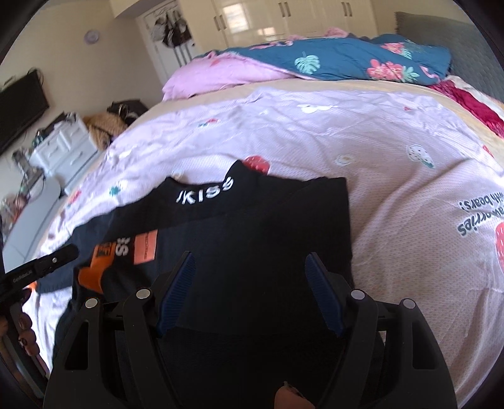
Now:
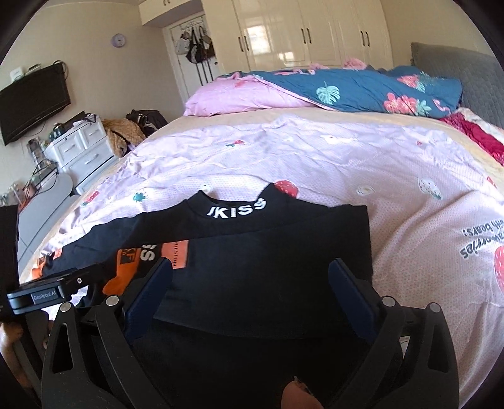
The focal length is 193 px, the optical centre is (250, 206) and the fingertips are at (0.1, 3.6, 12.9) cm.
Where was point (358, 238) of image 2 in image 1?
[336, 216]
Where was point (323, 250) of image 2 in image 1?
[298, 231]
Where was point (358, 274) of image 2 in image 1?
[334, 259]
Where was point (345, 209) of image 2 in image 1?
[321, 182]
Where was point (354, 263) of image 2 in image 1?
[332, 245]
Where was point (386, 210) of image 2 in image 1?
[370, 181]
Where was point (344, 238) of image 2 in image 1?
[318, 216]
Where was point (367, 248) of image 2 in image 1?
[346, 227]
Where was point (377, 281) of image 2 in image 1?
[358, 266]
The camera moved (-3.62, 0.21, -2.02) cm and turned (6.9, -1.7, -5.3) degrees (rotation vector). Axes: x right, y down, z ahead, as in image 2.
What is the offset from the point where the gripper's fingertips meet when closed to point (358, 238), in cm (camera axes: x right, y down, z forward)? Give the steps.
In image 1: (336, 216)
Lens distortion: too large to triangulate
Estimated depth ≈ 19.7 cm
Right of the camera ≈ 12.4 cm
Down from the camera ≈ 3.7 cm
Offset = (right, down, depth) - fingertips = (12.4, 3.7, 19.7) - (0.1, 3.6, 12.9) = (12.3, 0.1, 6.8) cm
Between the fingers? no
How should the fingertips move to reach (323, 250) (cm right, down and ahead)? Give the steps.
In image 1: (298, 231)
Lens distortion: too large to triangulate
Estimated depth ≈ 20.3 cm
Right of the camera ≈ 8.2 cm
Down from the camera ≈ 5.0 cm
Offset = (right, down, depth) - fingertips = (8.2, 5.0, 20.3) - (0.1, 3.6, 12.9) = (8.1, 1.4, 7.4) cm
Between the fingers? no
